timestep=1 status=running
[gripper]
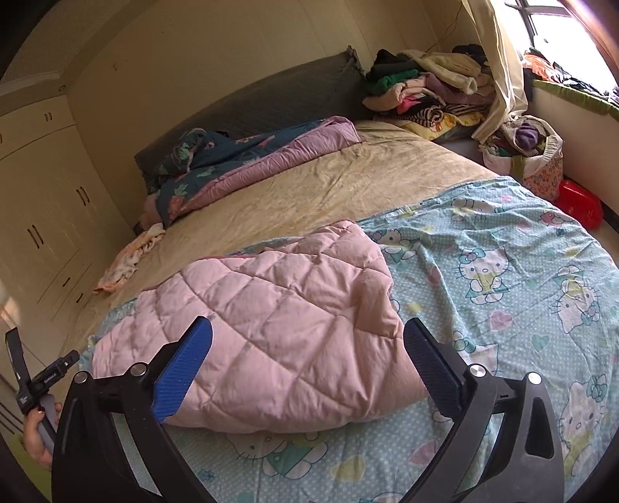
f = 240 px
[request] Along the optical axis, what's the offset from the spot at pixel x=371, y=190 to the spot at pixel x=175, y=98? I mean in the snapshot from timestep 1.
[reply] 98.2 centimetres
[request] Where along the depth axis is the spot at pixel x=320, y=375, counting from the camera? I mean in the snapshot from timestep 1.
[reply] 18.4 centimetres
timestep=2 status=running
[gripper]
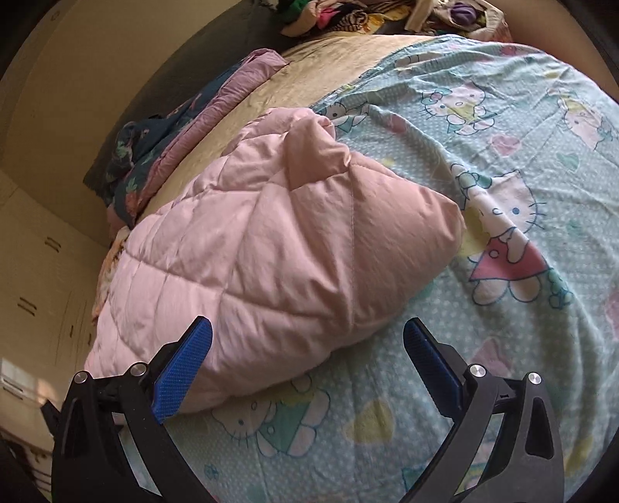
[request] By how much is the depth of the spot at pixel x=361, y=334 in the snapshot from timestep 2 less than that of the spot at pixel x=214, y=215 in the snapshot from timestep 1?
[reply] 88.7 centimetres
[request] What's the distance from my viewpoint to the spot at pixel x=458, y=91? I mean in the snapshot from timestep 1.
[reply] 98.7 centimetres
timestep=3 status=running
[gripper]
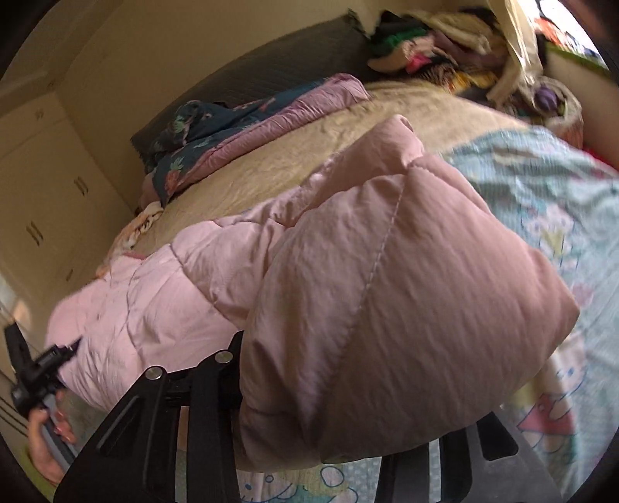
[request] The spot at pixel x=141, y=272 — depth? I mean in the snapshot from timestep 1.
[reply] 86.1 centimetres
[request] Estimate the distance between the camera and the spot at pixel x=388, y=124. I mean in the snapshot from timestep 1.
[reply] 119.2 centimetres
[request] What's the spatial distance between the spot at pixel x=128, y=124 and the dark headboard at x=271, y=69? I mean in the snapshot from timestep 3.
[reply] 153.3 centimetres
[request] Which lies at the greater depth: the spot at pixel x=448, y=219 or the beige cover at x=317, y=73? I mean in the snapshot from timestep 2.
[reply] the beige cover at x=317, y=73
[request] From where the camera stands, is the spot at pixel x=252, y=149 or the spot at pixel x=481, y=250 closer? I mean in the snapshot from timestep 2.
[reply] the spot at pixel x=481, y=250
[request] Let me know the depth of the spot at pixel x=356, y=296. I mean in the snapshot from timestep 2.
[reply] 10.1 centimetres
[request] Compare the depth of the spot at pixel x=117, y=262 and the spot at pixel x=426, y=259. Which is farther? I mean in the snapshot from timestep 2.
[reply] the spot at pixel x=117, y=262
